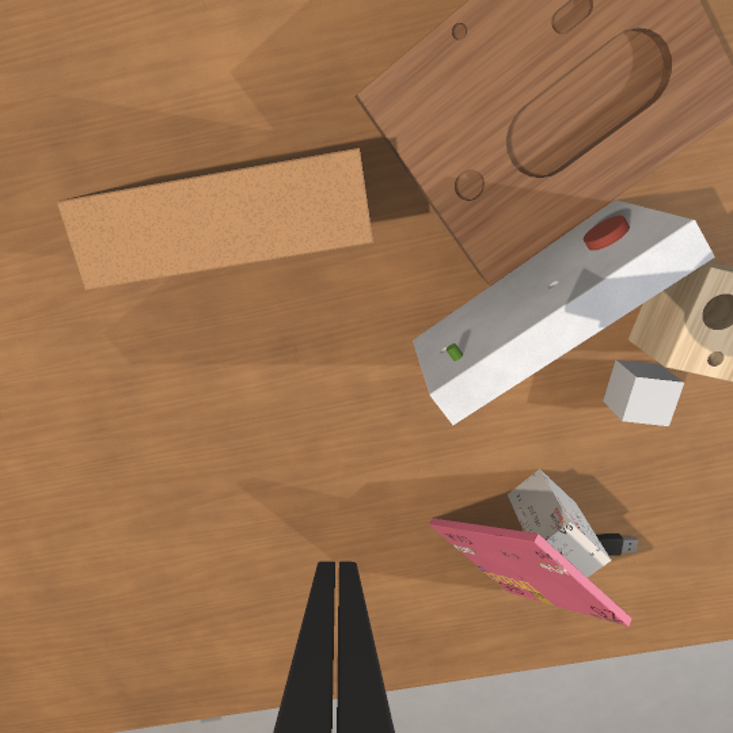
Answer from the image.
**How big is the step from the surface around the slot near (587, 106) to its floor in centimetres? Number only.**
1

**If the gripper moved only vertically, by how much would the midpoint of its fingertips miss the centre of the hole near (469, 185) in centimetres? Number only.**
9

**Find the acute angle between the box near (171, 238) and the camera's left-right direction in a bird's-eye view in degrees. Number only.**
9

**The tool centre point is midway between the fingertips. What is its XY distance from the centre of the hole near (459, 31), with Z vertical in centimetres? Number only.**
15

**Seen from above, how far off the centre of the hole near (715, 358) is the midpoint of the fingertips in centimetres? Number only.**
23

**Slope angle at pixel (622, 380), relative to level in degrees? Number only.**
90

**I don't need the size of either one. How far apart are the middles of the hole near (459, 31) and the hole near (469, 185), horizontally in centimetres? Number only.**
8

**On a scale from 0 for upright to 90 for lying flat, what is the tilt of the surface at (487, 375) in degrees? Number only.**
90

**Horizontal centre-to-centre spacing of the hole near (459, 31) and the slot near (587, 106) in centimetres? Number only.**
8

